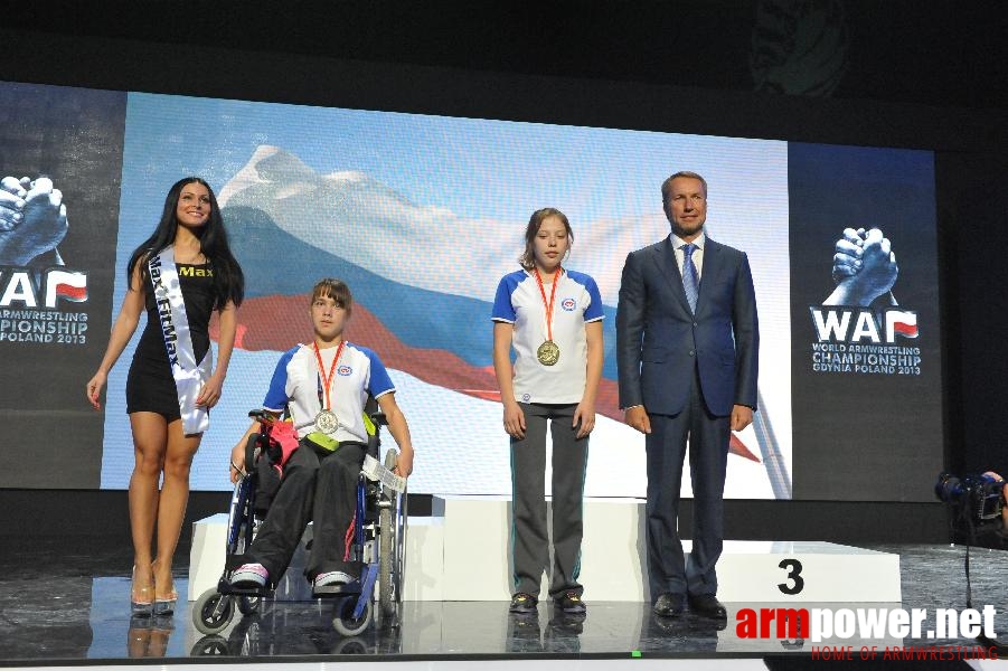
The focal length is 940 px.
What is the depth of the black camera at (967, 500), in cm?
218.2
